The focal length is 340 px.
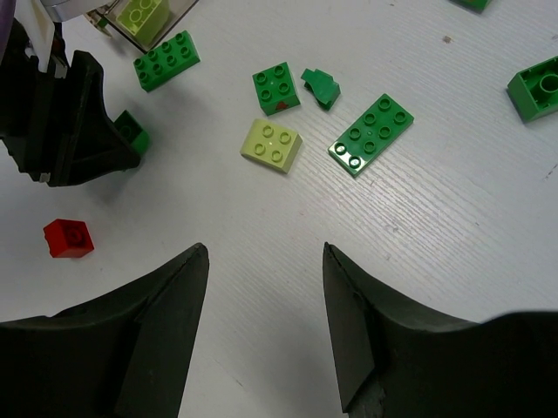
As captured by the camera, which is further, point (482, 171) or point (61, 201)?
point (61, 201)

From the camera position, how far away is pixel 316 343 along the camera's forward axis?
0.269 m

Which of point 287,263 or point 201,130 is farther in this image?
point 201,130

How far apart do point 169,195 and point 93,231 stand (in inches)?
3.59

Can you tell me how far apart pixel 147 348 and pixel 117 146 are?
24.7cm

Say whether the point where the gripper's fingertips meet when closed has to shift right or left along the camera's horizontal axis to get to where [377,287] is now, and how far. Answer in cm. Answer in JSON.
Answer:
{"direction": "right", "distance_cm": 3.4}

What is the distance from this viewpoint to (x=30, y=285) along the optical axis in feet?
1.155

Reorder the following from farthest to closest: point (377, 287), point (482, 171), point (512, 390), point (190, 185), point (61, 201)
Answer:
point (61, 201) > point (190, 185) > point (482, 171) > point (377, 287) > point (512, 390)

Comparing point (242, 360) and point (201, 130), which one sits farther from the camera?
point (201, 130)

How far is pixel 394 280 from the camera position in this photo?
260 millimetres

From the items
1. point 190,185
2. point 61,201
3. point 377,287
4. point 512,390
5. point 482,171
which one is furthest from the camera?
point 61,201

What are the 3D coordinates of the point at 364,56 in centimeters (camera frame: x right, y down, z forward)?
(7.2, -13.3, 28.6)

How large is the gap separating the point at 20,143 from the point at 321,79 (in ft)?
0.737

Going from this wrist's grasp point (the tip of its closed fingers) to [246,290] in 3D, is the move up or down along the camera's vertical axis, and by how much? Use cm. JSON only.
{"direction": "down", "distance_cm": 4.8}

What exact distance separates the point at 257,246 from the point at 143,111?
0.181m

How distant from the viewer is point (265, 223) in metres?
0.292

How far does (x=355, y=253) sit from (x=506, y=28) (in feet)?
0.685

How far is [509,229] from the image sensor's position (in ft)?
0.799

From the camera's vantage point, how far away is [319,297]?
0.896 ft

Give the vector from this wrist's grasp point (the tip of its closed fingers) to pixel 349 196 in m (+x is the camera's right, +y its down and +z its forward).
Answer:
(0.063, -0.031, 0.127)

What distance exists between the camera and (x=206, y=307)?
0.297 metres

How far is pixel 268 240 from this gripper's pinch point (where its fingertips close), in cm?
14.0

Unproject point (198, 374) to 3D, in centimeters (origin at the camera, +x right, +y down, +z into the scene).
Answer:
(-7.0, 13.8, 29.2)

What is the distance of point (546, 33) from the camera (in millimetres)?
252

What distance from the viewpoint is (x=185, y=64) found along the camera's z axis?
326 millimetres

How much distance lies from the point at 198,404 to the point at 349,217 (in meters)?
0.204

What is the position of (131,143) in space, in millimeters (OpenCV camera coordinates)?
(-135, -65, 310)
